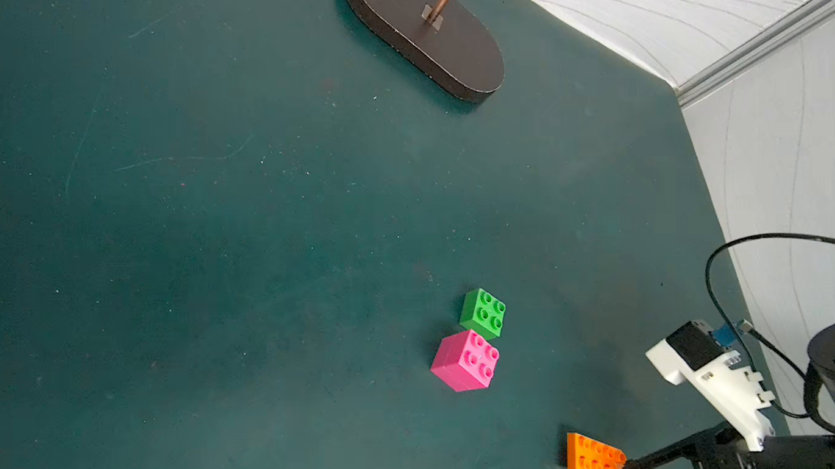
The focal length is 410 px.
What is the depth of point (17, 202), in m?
0.246
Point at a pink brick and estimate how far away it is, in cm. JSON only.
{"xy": [465, 360], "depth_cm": 31.0}
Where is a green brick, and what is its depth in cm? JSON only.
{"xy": [483, 312], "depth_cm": 35.7}
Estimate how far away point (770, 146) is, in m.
0.640
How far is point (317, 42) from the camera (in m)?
0.395
